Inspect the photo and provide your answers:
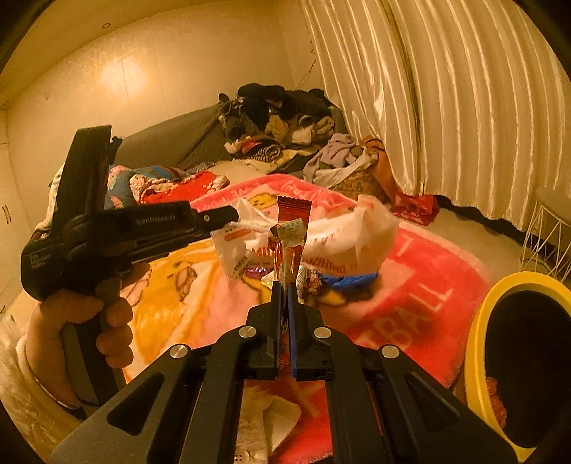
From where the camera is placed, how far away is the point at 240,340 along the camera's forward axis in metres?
0.075

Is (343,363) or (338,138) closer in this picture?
(343,363)

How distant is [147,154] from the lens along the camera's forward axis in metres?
1.749

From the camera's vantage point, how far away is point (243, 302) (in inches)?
11.90

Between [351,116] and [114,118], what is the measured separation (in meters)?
2.421

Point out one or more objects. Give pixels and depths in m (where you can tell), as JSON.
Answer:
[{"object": "yellow-rimmed bin", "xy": [475, 343]}, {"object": "bag", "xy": [343, 236], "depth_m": 0.149}, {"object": "thin red wrapper", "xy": [291, 228], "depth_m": 0.135}]

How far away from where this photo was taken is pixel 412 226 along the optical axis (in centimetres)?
38.0

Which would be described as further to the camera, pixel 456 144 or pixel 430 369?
pixel 456 144

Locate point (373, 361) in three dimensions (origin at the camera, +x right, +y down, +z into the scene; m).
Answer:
(0.033, 0.048, 0.067)

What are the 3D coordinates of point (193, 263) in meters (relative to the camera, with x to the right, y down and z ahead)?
(-0.186, 0.059, 0.419)

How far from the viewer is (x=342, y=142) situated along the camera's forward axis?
144.4 cm

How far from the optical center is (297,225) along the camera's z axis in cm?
13.5

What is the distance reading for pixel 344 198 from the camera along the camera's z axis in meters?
0.513

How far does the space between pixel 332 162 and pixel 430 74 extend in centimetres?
94.3

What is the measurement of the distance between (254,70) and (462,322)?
276.5cm

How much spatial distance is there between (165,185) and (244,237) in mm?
1288

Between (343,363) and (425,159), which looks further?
(425,159)

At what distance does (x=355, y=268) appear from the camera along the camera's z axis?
0.509ft
